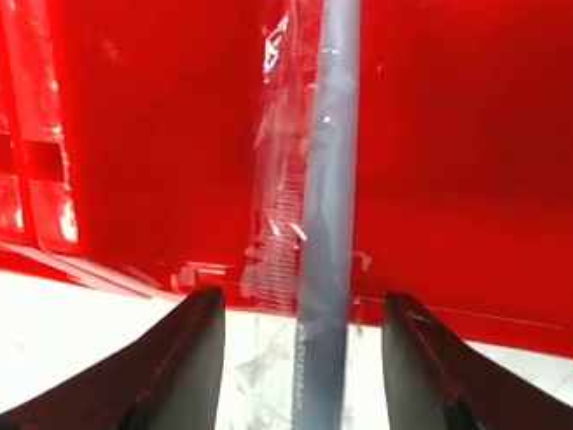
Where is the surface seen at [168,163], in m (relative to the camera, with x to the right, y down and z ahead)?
(-0.023, -0.010, 0.138)

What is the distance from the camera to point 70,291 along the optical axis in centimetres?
22.8

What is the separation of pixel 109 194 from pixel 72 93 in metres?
0.020

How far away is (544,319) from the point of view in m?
0.139

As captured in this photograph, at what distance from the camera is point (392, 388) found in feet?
0.430

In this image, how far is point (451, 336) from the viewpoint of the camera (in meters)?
0.112

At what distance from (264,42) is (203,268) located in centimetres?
5.4

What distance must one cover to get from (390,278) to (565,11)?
0.072m

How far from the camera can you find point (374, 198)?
0.574 feet

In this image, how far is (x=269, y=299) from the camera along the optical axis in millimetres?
143

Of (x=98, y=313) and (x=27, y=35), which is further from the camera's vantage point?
(x=98, y=313)

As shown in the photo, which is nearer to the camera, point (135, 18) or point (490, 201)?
point (135, 18)

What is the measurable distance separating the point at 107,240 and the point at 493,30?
3.89 inches

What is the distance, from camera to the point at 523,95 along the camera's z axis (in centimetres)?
16.2

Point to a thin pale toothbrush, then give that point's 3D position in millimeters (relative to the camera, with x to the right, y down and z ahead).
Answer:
(332, 151), at (9, -12, 128)

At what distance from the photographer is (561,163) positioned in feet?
0.544

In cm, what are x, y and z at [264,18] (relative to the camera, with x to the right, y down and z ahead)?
(-0.5, -4.5, 16.0)

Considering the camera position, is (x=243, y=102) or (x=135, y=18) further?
(x=243, y=102)
